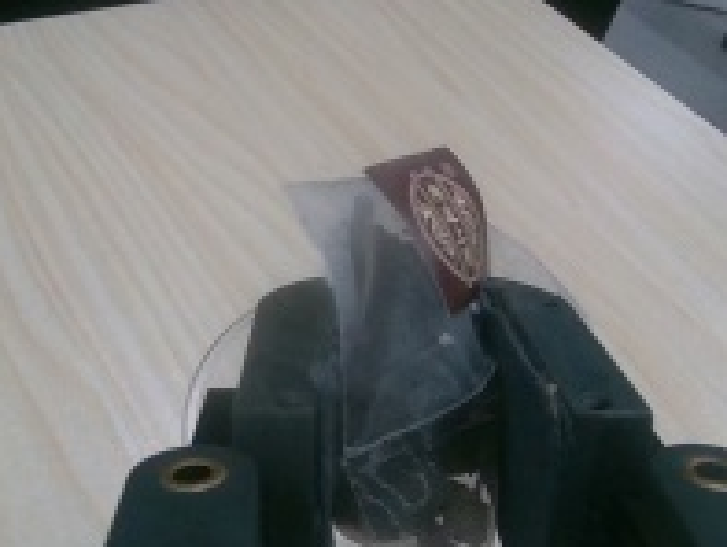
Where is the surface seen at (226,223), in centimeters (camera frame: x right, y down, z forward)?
(-5.3, -1.9, 30.8)

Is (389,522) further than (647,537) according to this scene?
Yes

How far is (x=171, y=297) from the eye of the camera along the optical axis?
0.911 ft

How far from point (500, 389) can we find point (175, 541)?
44 mm

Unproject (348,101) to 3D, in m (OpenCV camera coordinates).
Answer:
(-0.007, -0.081, 0.380)

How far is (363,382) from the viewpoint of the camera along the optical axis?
0.09 meters

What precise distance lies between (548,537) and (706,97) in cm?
183.7

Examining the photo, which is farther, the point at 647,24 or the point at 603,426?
the point at 647,24

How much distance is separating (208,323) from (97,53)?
0.18 meters

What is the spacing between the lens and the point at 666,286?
32.1 cm

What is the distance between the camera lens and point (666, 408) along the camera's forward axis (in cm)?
27.7

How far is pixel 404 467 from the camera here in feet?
0.29

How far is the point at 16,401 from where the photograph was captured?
0.24m

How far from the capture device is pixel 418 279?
9.6 centimetres

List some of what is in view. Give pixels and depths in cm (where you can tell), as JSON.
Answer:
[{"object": "clear glass cup", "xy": [223, 356]}, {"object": "clear mesh tea bag", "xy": [381, 264]}, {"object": "dark red tag", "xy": [448, 223], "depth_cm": 10.4}]

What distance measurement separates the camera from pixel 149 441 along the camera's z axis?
0.24 meters

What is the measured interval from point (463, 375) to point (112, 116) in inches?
11.41

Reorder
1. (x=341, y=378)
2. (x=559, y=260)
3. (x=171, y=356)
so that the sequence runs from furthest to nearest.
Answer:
(x=559, y=260), (x=171, y=356), (x=341, y=378)
